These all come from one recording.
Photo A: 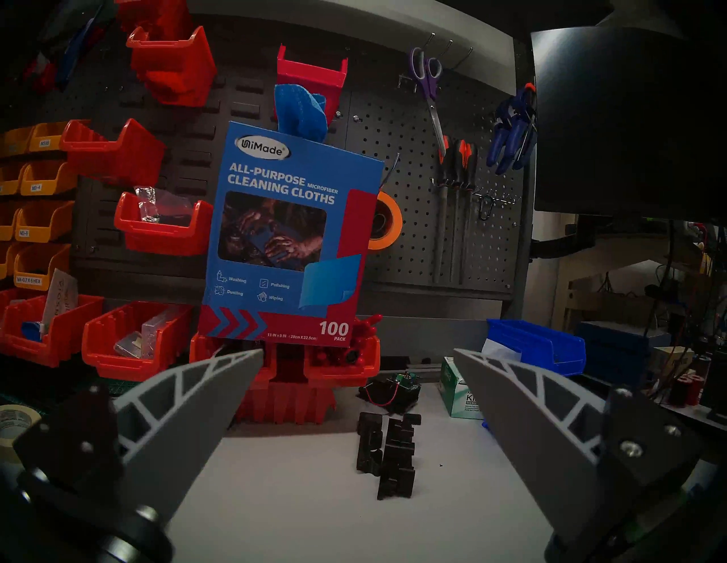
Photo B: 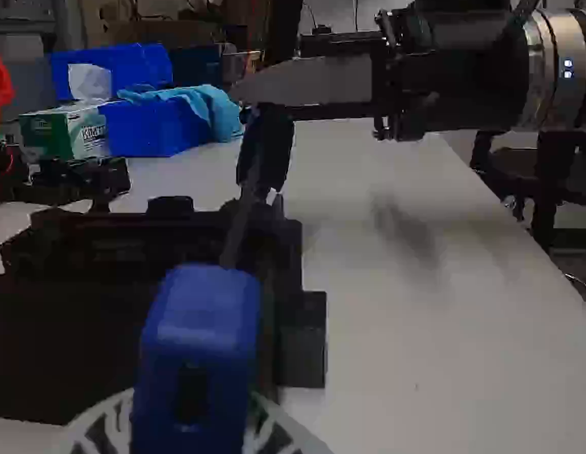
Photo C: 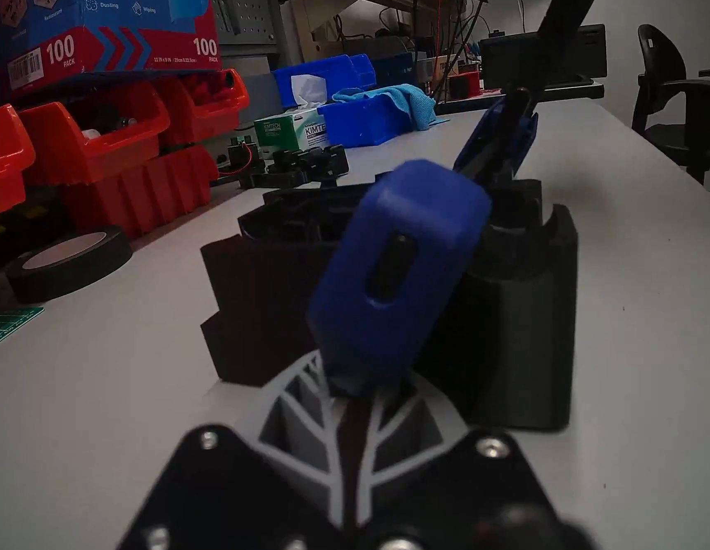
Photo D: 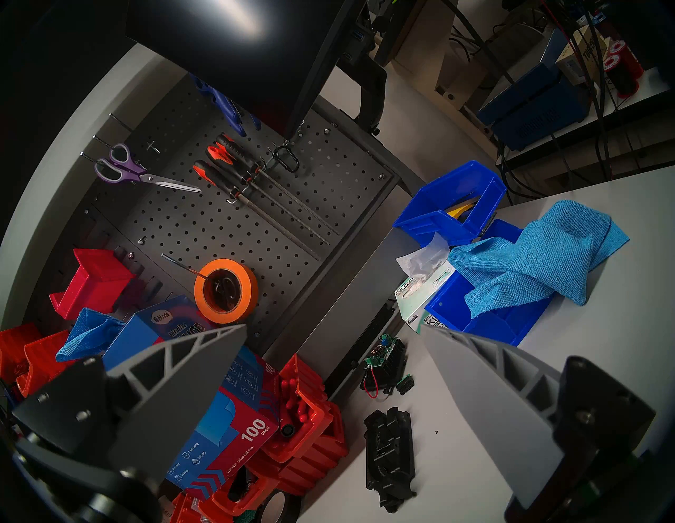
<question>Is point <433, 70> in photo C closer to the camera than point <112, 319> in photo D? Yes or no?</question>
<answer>No.</answer>
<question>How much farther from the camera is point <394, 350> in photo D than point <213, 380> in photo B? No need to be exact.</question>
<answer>359 millimetres.</answer>
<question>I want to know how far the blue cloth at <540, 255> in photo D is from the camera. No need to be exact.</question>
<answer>241 millimetres.</answer>
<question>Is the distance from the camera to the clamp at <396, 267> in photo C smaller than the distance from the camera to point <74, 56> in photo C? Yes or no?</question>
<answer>Yes.</answer>
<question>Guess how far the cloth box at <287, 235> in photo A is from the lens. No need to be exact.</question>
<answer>306 millimetres.</answer>
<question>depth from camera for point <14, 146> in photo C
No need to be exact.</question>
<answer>250 millimetres.</answer>
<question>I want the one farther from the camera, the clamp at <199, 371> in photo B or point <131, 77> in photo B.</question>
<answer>Point <131, 77> in photo B.</answer>
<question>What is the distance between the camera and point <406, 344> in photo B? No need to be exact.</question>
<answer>222 millimetres.</answer>
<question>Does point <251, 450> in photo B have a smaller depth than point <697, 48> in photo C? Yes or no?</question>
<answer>Yes.</answer>
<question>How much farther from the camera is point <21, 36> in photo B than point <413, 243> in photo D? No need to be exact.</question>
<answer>271 millimetres.</answer>
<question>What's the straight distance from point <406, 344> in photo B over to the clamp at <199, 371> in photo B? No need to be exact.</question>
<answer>144 millimetres.</answer>
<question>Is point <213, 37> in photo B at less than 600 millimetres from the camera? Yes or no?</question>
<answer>No.</answer>
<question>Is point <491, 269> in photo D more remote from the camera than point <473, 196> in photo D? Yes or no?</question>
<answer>No.</answer>
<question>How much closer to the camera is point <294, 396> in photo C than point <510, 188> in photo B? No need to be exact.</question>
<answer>1457 millimetres.</answer>
